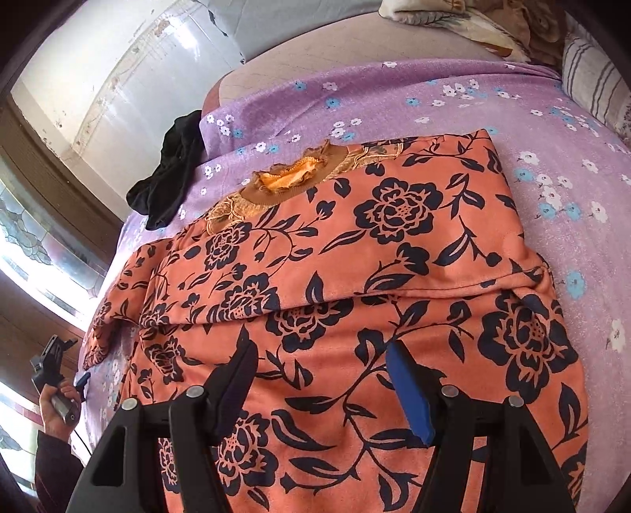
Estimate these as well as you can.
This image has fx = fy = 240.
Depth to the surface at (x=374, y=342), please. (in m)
0.140 metres
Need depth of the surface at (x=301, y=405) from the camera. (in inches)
5.2 inches
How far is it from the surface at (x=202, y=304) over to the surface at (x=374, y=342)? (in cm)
17.6 centimetres
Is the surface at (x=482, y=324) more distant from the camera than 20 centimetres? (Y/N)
N
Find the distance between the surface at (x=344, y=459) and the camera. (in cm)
10.6 centimetres
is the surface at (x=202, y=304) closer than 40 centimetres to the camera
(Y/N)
Y
